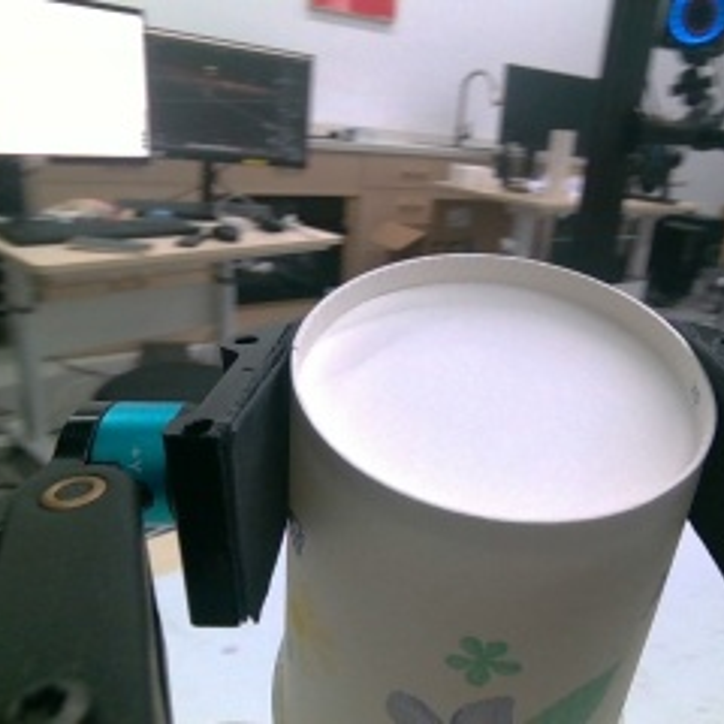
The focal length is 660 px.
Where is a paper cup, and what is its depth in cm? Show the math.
Location: (505, 411)
Endpoints: (292, 484), (690, 506)
Size in pixels = sqrt((690 - 292)^2 + (506 - 484)^2) = 399 px
True size ≈ 4.9 cm
Depth = focal length * true size / size in pixels = 660 * 4.9 / 399 = 8.1 cm
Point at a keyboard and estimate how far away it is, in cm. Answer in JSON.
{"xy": [28, 233], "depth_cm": 140.2}
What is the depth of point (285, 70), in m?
1.885
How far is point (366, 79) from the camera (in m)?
3.152
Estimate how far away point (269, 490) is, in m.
0.084
